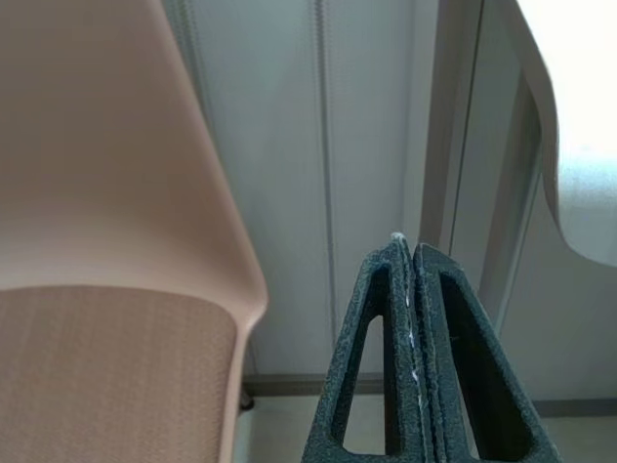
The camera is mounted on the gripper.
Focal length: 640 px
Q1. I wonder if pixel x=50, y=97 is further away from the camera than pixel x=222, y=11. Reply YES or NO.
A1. NO.

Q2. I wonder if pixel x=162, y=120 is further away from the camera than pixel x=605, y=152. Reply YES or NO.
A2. YES.

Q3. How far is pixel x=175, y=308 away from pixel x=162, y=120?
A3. 15.4 centimeters.

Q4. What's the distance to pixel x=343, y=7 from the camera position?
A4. 57.7 centimeters.

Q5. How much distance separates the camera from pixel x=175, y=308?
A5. 53.7 centimeters.

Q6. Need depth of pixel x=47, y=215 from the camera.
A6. 55.6 centimeters.

